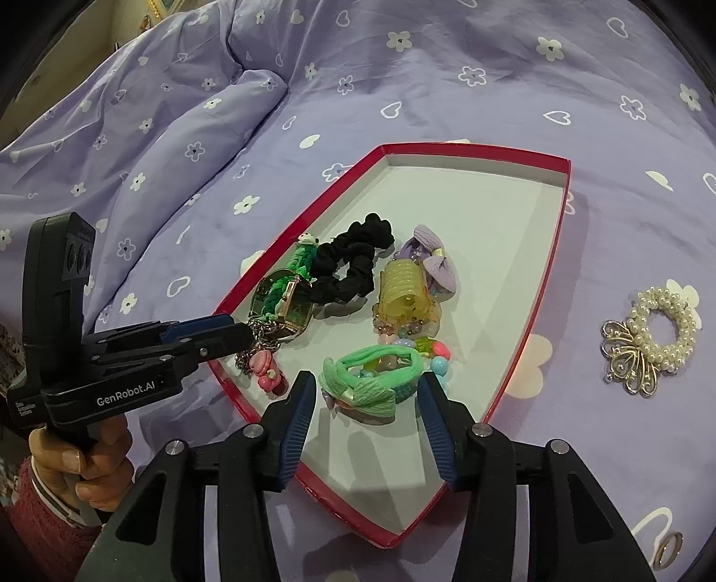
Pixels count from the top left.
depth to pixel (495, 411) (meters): 0.116
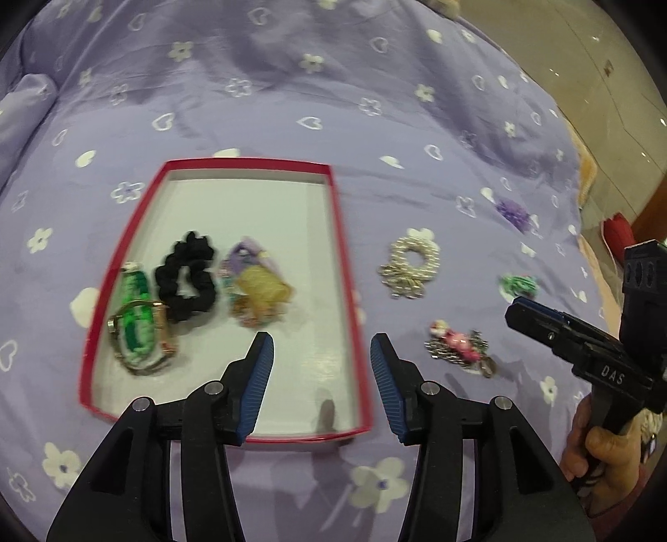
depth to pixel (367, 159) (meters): 0.352
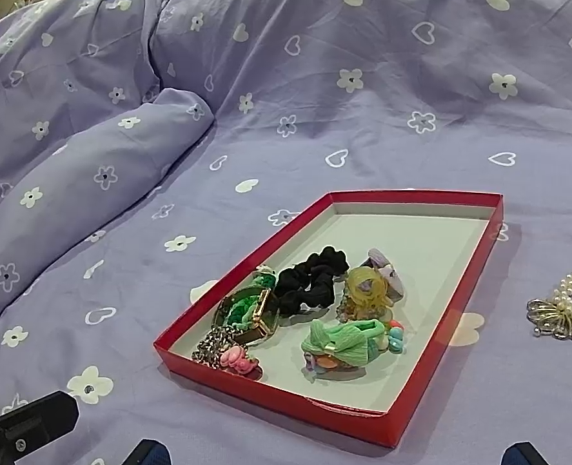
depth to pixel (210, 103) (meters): 0.852
